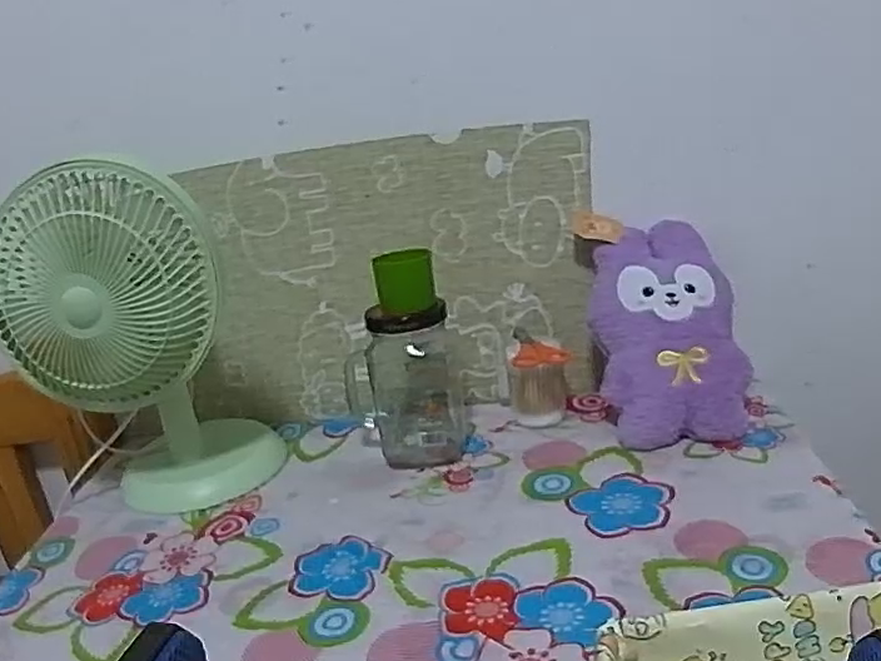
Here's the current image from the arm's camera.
If a pointer moved straight across the picture from right to left, would it pass the green fan before the purple plush toy? -> No
If the photo were rotated 180 degrees, would the green fan be to the right or left of the purple plush toy? -> Right
